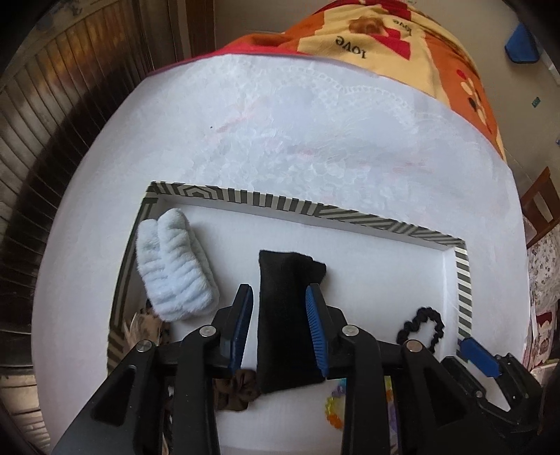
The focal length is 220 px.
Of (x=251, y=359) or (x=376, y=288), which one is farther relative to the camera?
(x=376, y=288)

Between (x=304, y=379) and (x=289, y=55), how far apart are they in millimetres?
359

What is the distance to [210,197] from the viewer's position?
0.574 ft

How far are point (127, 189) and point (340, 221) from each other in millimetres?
224

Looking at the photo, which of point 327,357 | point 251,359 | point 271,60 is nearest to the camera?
point 327,357

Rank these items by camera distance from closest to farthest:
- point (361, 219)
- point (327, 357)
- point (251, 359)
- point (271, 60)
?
point (327, 357) < point (251, 359) < point (361, 219) < point (271, 60)

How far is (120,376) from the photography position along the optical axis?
47 mm

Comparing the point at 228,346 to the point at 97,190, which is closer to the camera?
the point at 228,346

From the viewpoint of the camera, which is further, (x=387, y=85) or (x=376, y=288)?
(x=387, y=85)

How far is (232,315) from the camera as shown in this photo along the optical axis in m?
0.089

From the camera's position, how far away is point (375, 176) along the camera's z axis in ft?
0.751

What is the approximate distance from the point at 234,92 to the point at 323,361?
0.916 ft

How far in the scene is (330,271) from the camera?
0.185 m

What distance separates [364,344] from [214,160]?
216 mm

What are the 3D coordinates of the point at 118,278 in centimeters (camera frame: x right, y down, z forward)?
(-12.2, 3.3, 12.6)

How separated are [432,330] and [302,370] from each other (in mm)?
157

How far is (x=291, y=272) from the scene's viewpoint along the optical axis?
5.92 inches

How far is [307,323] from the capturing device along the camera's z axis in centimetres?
14.1

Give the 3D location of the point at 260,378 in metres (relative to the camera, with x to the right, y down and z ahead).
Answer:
(-0.014, 0.100, 0.126)

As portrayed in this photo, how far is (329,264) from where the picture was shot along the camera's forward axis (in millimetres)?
187

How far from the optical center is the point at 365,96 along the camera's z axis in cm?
22.1

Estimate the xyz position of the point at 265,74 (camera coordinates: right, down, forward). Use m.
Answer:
(-0.018, -0.204, 0.218)

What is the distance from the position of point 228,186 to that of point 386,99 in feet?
0.769
